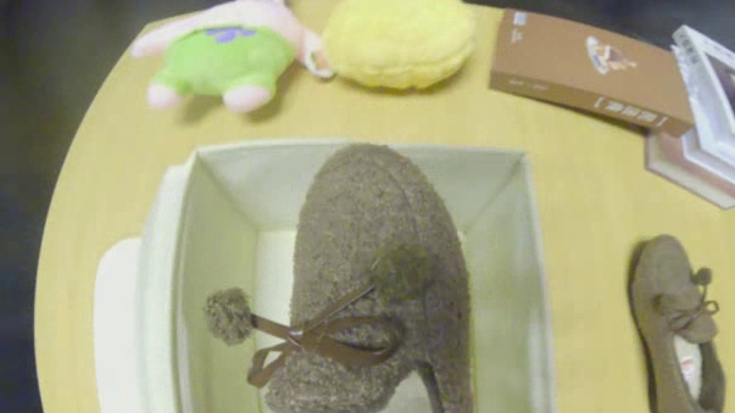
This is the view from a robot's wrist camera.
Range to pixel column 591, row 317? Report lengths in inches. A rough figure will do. Roughly 13 inches
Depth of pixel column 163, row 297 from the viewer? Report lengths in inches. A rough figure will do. Roughly 7 inches
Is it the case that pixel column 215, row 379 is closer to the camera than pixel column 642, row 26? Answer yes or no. Yes
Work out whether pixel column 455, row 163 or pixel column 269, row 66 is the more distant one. Pixel column 269, row 66
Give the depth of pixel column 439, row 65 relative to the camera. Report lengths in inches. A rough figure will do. Roughly 15 inches
